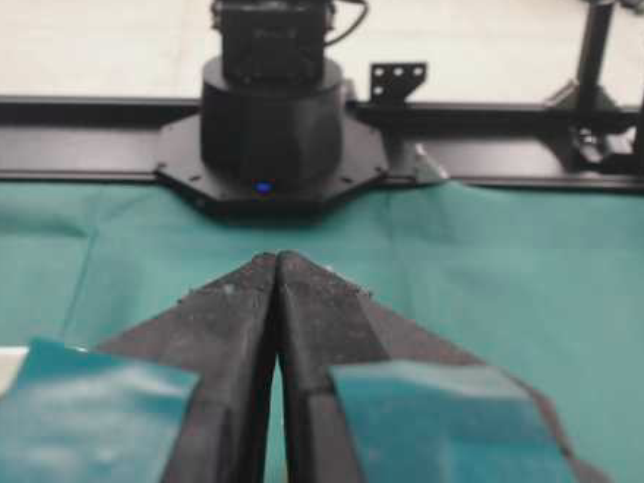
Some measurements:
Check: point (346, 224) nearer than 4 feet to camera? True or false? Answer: true
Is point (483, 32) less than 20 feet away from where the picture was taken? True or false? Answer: true
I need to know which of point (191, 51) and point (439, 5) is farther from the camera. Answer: point (439, 5)
